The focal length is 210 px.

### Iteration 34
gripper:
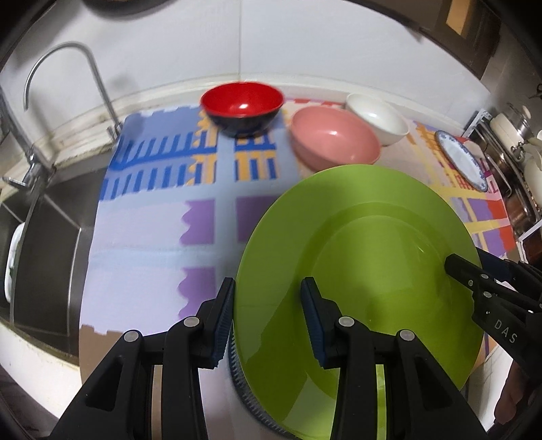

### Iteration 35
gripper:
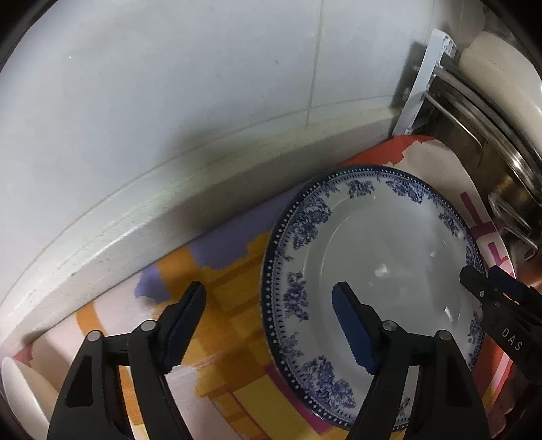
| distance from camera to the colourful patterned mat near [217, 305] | 118 millimeters |
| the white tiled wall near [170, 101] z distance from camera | 75 millimeters |
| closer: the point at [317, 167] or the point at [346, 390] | The point at [346, 390] |
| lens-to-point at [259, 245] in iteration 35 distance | 135 millimeters |
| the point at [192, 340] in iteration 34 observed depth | 69 millimeters |
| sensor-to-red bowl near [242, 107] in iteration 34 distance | 284 millimeters |
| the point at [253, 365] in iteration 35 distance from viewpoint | 103 millimeters |
